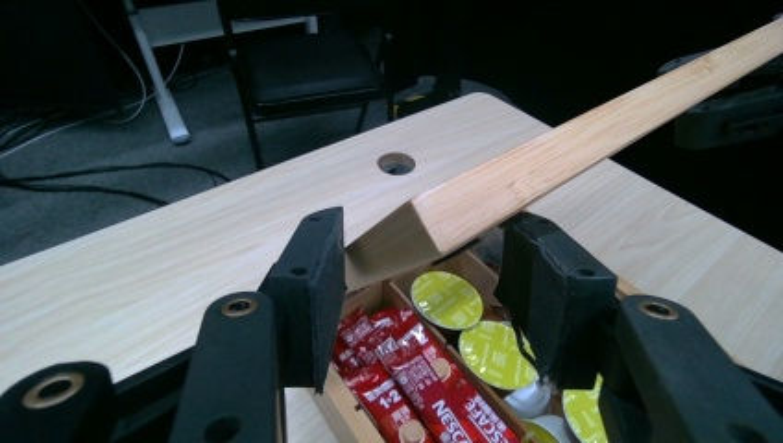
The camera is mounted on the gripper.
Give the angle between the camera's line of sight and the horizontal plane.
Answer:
44°.
